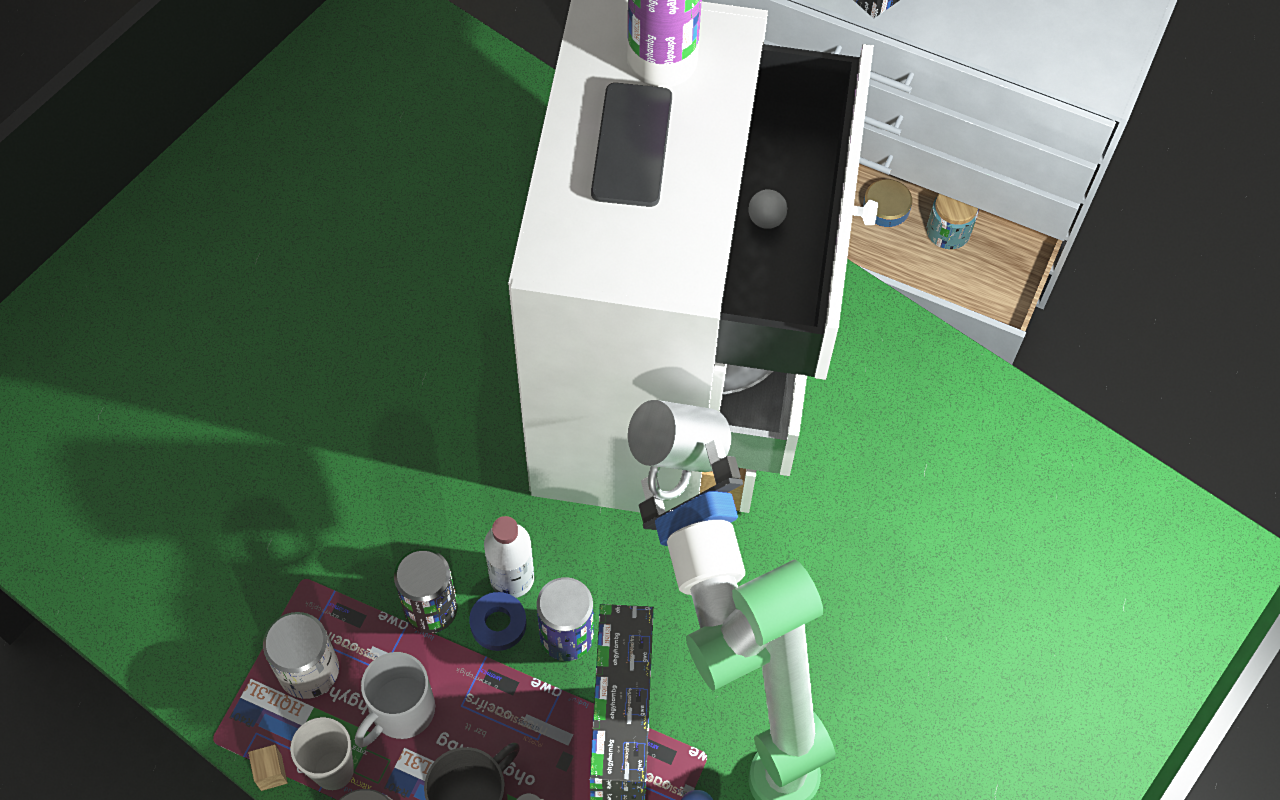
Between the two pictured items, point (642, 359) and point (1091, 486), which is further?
point (1091, 486)

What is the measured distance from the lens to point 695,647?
5.921ft

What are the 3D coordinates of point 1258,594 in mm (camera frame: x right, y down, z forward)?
(774, 243, 2224)

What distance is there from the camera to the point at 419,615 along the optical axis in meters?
2.122

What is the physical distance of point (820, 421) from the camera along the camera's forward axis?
2.321 meters

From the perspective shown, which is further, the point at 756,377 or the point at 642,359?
the point at 756,377

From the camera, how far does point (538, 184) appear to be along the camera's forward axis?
1.847m

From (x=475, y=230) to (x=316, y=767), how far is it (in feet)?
2.510

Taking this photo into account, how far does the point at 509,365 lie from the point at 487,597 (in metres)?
0.332

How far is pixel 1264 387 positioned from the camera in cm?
319.7

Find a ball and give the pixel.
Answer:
(767, 209)

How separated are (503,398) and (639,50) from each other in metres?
0.618

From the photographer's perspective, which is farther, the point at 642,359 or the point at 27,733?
the point at 27,733

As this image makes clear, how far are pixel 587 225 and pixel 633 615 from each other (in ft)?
1.363

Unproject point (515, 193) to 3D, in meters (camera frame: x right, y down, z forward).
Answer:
(-0.173, -0.287, 2.470)

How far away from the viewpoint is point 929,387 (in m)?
2.346

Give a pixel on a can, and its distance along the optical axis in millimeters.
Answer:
(565, 619), 2068 millimeters

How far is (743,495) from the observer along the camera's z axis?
86.72 inches

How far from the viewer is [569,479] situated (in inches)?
86.70
